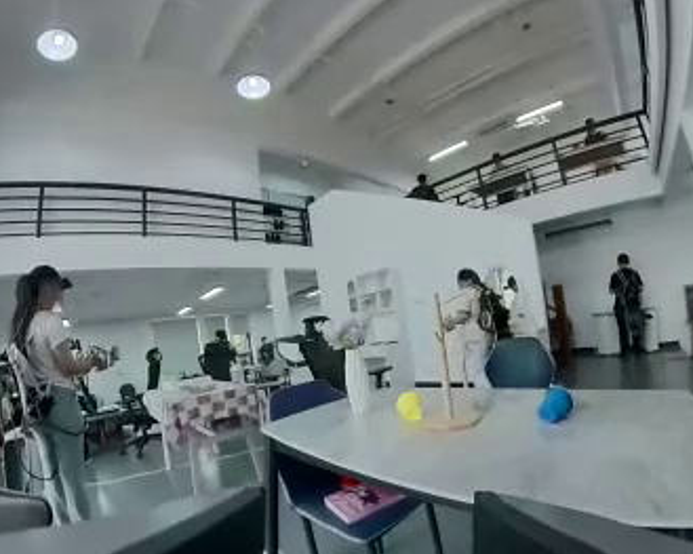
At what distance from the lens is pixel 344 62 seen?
613.5 cm

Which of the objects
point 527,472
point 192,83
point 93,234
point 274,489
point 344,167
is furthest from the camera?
point 344,167

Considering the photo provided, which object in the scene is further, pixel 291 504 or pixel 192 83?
pixel 192 83

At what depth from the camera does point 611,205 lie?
3857 millimetres

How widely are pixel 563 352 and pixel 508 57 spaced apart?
598.1 centimetres

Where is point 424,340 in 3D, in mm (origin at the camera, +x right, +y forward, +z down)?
(1140, 4498, 905)

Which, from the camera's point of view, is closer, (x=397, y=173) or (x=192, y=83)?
(x=192, y=83)

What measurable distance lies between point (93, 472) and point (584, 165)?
7621mm

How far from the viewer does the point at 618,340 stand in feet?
13.547

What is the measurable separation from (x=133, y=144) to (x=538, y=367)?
636.4cm

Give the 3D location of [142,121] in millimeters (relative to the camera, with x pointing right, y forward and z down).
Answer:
(-3539, 4997, -2829)

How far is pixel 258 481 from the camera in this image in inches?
78.41

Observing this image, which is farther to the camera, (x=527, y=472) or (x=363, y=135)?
(x=363, y=135)

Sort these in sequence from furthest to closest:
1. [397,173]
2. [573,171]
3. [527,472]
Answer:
[397,173] → [573,171] → [527,472]

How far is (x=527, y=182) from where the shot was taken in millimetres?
5074

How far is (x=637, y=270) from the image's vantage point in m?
4.053

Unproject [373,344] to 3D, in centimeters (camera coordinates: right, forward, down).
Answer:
(43.3, 496.6, 106.3)

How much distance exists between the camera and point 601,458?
381 mm

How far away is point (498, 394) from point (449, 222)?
3655mm

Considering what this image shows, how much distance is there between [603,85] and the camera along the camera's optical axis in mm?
5686

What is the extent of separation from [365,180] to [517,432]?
8.219 m

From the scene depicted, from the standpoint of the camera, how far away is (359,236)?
5444 millimetres

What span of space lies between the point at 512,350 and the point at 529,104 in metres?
7.578
